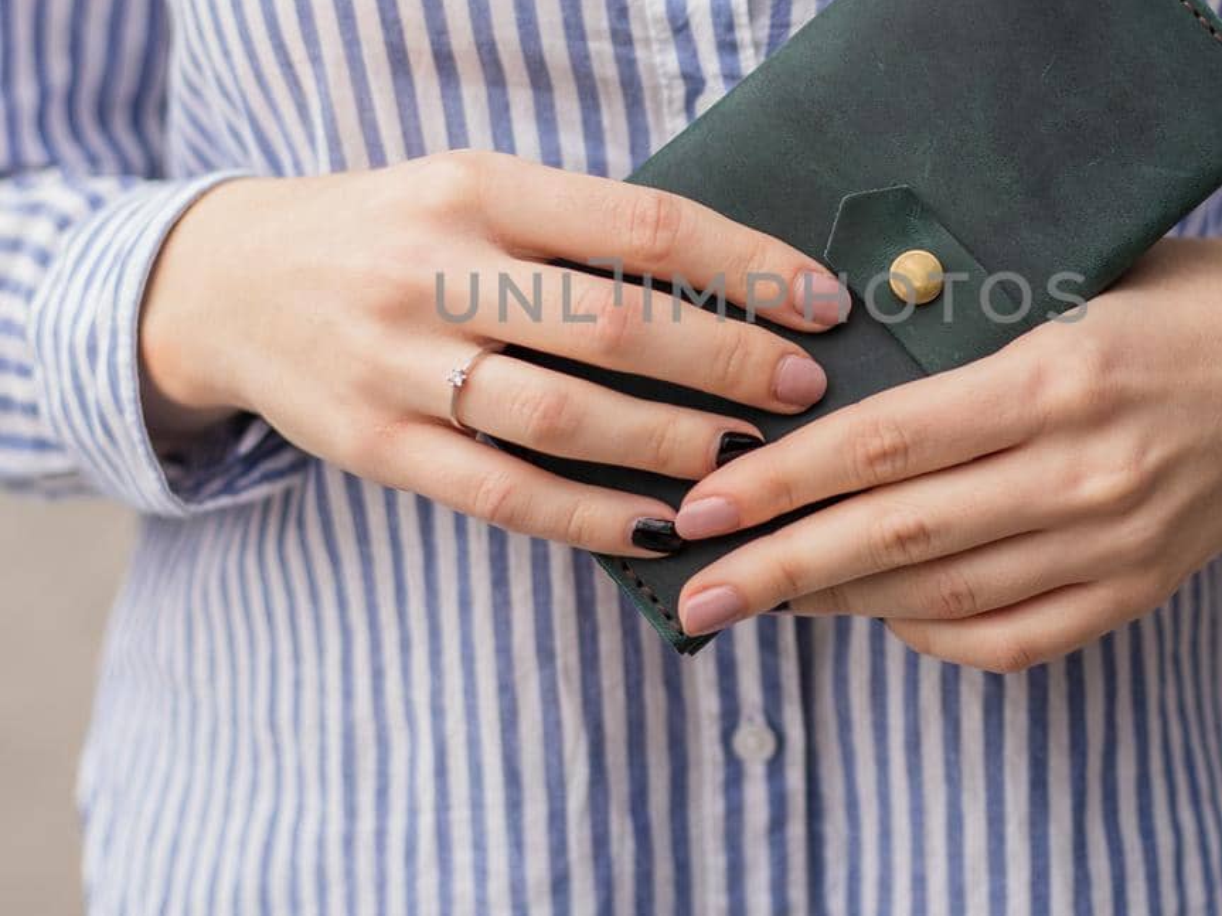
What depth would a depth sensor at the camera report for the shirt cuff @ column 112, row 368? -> Approximately 658 millimetres
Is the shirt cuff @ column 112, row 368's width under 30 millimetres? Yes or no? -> No
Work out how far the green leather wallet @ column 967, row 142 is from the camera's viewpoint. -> Approximately 599 millimetres
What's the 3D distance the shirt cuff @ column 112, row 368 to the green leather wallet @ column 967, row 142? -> Approximately 223 millimetres
